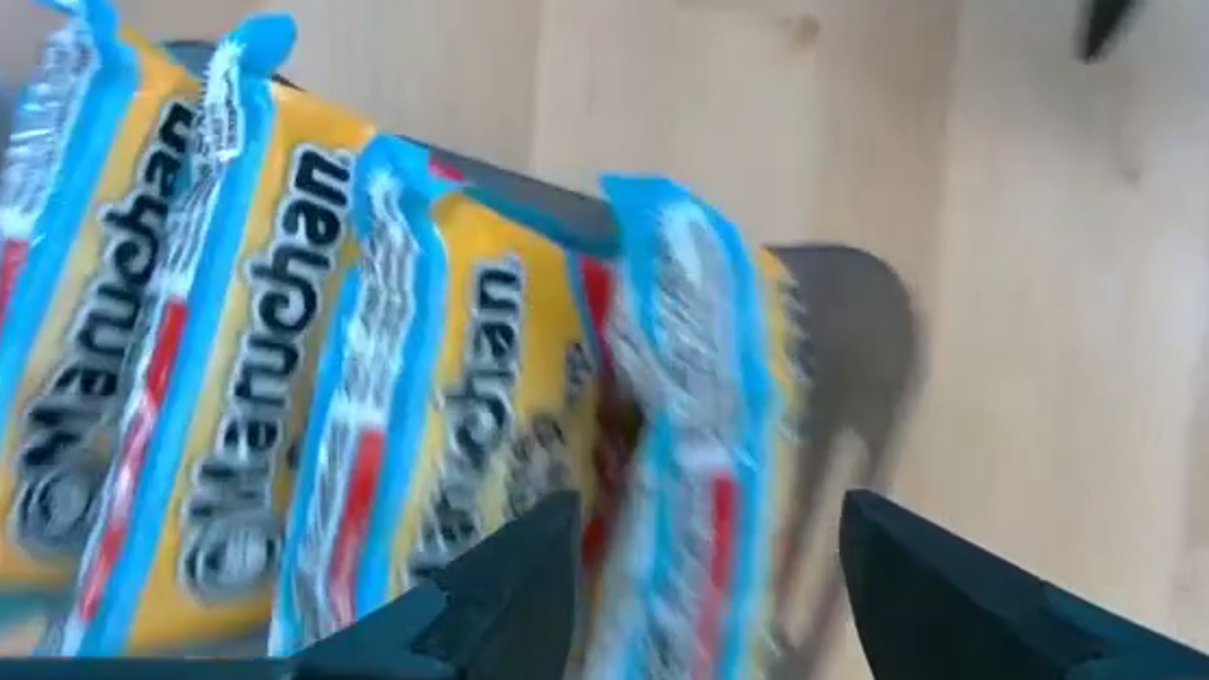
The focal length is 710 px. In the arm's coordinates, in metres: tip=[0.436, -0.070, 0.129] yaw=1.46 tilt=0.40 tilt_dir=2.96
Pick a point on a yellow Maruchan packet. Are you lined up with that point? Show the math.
Yellow Maruchan packet: at (181, 561)
Going straight down, the gripper lands at: (691, 498)
Offset right in the picture ≈ -0.091 m
Offset up in the picture ≈ -0.010 m
Picture right, in the arm's axes = (cos(yaw), sin(yaw)) = (cos(1.46), sin(1.46)) = (0.111, 0.994)
Picture up, in the arm's axes = (-sin(yaw), cos(yaw)) = (-0.994, 0.111)
Move = offset right * picture right + offset up * picture up = -0.091 * (0.111, 0.994) + (-0.010) * (-0.994, 0.111) = (0.000, -0.092) m
Target = tip + move = (0.436, -0.070) + (0.000, -0.092) = (0.436, -0.162) m
Length of the move = sqrt(0.000^2 + (-0.092)^2) = 0.092 m
Lined up (within 0.02 m)? 0.092 >= 0.02, so no
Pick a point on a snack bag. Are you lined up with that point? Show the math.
Snack bag: at (451, 426)
Going straight down, the gripper lands at: (691, 498)
Offset right in the picture ≈ -0.046 m
Offset up in the picture ≈ 0.014 m
Picture right, in the arm's axes = (cos(yaw), sin(yaw)) = (cos(1.46), sin(1.46)) = (0.111, 0.994)
Picture up, in the arm's axes = (-sin(yaw), cos(yaw)) = (-0.994, 0.111)
Move = offset right * picture right + offset up * picture up = -0.046 * (0.111, 0.994) + 0.014 * (-0.994, 0.111) = (-0.019, -0.044) m
Target = tip + move = (0.436, -0.070) + (-0.019, -0.044) = (0.417, -0.114) m
Length of the move = sqrt((-0.019)^2 + (-0.044)^2) = 0.048 m
Lined up (within 0.02 m)? 0.048 >= 0.02, so no
